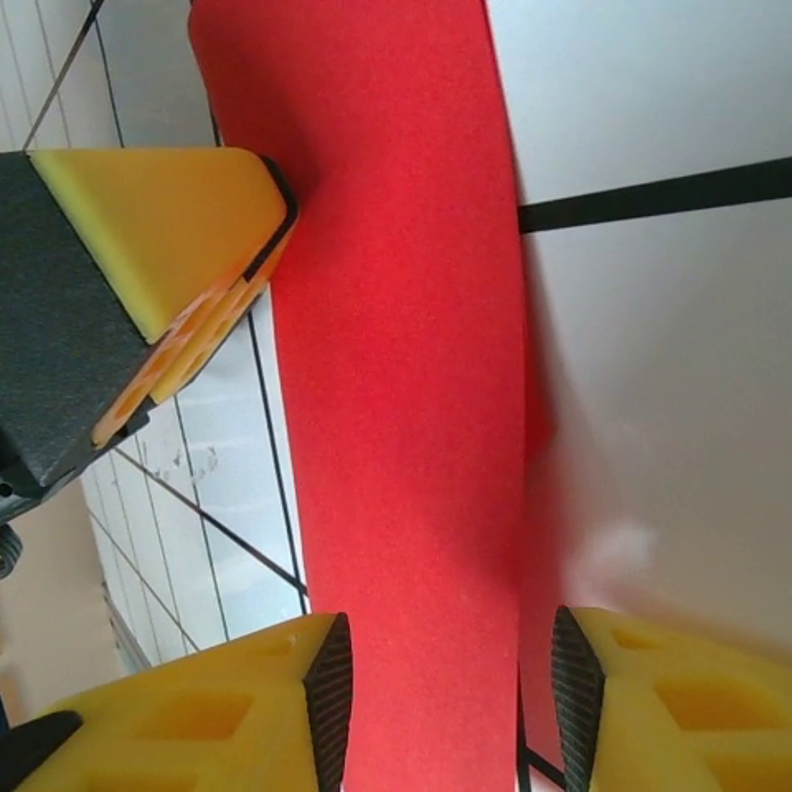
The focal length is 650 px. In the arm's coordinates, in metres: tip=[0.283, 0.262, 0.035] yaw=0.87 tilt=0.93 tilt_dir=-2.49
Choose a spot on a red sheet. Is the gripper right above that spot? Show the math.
Red sheet: pixel (370, 98)
Going straight down, the gripper lands at: (567, 585)
Error right in the picture: about -0.046 m
Error up in the picture: about 0.079 m
Picture right, in the arm's axes = (cos(yaw), sin(yaw)) = (cos(0.87), sin(0.87)) = (0.645, 0.764)
Picture up, in the arm's axes = (-sin(yaw), cos(yaw)) = (-0.764, 0.645)
Move = error right * picture right + error up * picture up = -0.046 * (0.645, 0.764) + 0.079 * (-0.764, 0.645) = (-0.090, 0.016) m
New position = tip + move = (0.283, 0.262) + (-0.090, 0.016) = (0.193, 0.278) m
Length of the move = sqrt((-0.090)^2 + 0.016^2) = 0.091 m
Lined up (within 0.02 m)? 0.091 >= 0.02, so no
